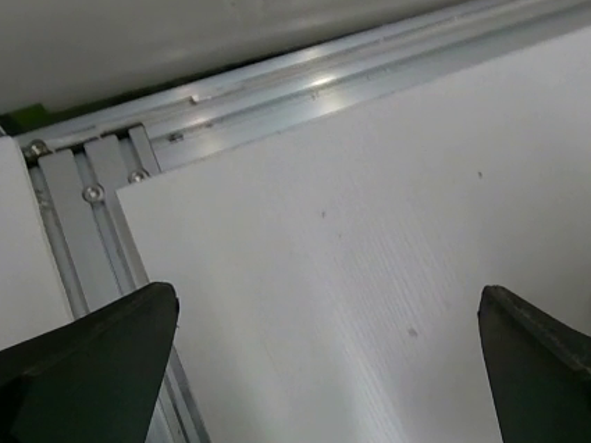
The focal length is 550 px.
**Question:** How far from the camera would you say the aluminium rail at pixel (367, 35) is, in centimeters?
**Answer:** about 42.2 centimeters

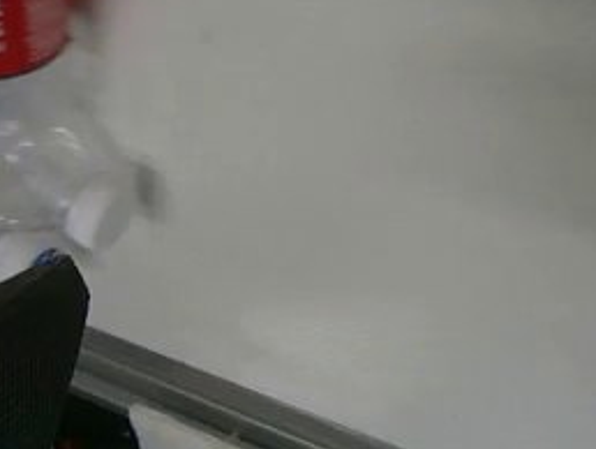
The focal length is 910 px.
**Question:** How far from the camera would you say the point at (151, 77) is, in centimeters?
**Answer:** about 37.0 centimeters

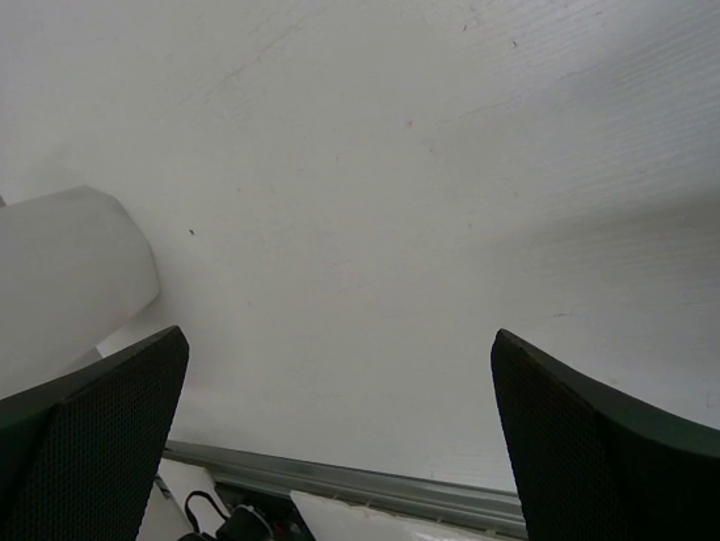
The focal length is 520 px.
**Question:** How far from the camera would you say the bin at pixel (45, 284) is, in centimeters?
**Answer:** about 47.8 centimeters

